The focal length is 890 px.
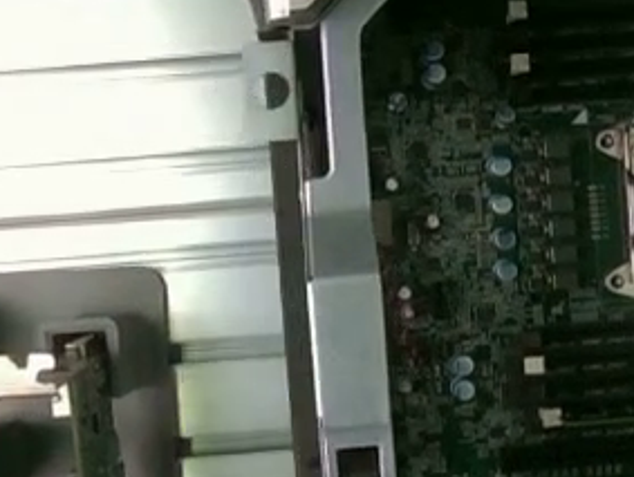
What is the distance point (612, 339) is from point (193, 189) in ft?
0.598

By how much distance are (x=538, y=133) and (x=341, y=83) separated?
15.5 cm

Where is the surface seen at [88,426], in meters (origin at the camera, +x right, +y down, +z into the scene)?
(-0.077, 0.064, 0.298)

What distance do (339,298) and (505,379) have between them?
0.167 m

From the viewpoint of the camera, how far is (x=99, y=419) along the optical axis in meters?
0.313

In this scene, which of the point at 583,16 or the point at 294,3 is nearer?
the point at 294,3

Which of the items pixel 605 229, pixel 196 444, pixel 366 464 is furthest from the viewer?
pixel 196 444

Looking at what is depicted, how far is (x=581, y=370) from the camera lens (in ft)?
1.131

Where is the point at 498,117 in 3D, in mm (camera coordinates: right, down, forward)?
(72, -47, 348)

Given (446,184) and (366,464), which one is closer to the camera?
(366,464)

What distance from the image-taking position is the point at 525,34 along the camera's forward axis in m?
0.342

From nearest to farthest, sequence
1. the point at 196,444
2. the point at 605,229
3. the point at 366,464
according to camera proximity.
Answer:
1. the point at 366,464
2. the point at 605,229
3. the point at 196,444

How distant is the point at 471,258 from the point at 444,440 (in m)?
0.073

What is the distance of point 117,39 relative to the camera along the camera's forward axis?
14.84 inches

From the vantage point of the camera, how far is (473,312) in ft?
1.145

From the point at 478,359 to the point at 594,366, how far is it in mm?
47

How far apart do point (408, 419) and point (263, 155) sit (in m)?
0.125

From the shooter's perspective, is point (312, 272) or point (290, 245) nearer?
point (312, 272)

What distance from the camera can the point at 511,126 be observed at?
0.351 meters

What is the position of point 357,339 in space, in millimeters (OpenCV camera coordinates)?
(9, 23, 201)

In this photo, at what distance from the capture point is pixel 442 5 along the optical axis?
35.3 centimetres

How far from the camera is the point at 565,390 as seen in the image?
344 millimetres

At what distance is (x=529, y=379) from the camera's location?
34.2cm
